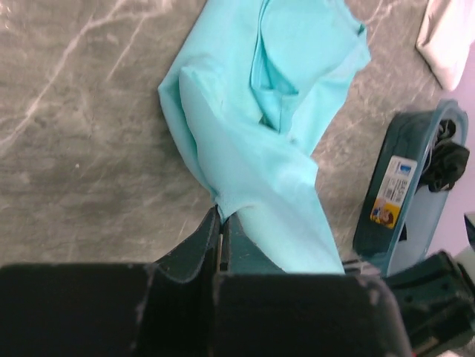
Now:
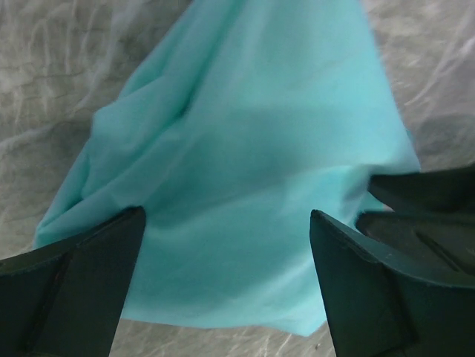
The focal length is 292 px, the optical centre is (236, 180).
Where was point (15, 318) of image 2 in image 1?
on the gripper
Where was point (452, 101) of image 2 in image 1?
[383, 43]
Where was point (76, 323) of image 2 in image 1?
on the gripper
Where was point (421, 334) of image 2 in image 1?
on the gripper
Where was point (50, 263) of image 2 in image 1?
on the gripper
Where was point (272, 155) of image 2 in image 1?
out of view
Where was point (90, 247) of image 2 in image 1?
on the gripper
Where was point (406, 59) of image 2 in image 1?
out of view
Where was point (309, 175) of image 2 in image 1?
[320, 10]
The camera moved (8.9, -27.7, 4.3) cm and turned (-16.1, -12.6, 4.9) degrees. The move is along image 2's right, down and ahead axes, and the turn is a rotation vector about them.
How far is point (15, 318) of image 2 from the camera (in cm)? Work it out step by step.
Same point in image 1: it moves with the camera, so can't triangulate
Estimated depth ≈ 6.5 cm
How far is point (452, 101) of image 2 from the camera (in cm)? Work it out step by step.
Same point in image 1: (383, 43)
Lens distortion: small
Without the rotation = (383, 43) rotated by (16.1, 12.6, -4.9) degrees = (503, -138)
Parallax in y = -138 - 101 = -239 px
Pixels from centre = -138 - 180 = -318 px
Depth = (focal length * move down - pixels from centre * move ahead) / parallax = (292 * (-27.7) - (-318) * 4.3) / (-239) = (-8088.4 - (-1367.4)) / (-239) = -6721 / (-239) = 28.1 cm
